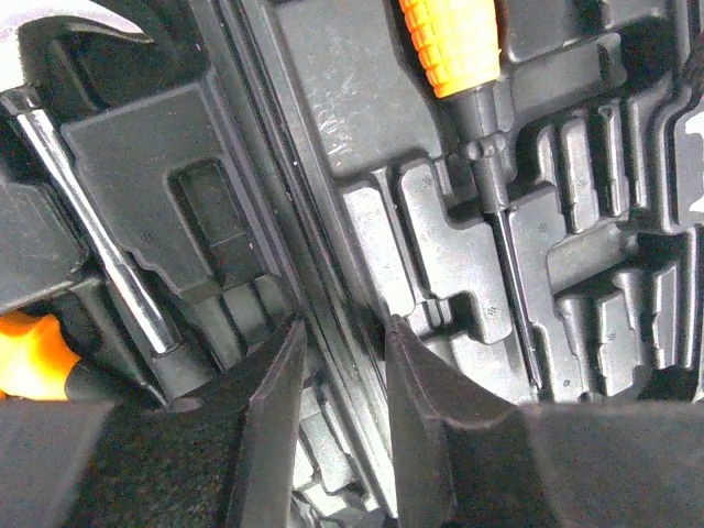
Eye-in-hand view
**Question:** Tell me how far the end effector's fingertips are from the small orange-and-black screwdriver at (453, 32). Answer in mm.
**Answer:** About 97 mm

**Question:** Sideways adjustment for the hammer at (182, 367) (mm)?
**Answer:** 52 mm left

